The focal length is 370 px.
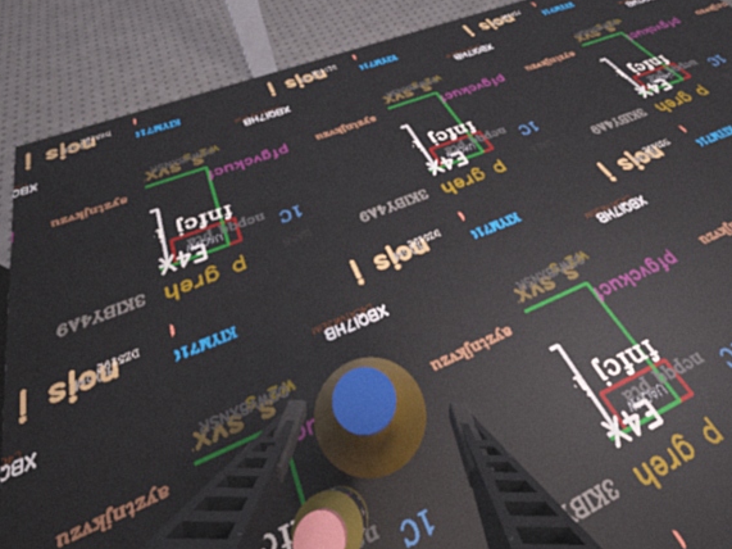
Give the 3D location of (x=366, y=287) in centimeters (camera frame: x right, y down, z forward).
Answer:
(0.0, 1.4, 40.1)

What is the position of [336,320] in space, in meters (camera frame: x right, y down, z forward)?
(-0.030, 0.046, 0.387)

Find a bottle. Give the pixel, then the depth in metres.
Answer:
[367, 416], 0.174 metres

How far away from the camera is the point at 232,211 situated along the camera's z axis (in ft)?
1.503

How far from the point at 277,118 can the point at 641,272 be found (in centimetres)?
49.6

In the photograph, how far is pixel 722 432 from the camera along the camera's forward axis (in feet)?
1.045

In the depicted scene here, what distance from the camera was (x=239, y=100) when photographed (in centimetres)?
55.0

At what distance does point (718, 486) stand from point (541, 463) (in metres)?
0.142

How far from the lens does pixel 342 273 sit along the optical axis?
411mm

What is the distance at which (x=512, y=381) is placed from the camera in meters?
0.349

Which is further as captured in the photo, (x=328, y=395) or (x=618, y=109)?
(x=618, y=109)

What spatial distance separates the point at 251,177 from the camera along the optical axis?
0.481 meters

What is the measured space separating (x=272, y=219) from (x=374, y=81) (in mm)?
280

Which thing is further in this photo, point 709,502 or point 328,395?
point 709,502

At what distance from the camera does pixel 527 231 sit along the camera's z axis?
42.1 cm

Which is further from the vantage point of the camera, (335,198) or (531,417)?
(335,198)

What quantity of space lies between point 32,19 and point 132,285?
256.4cm

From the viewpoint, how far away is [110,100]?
166.3 centimetres
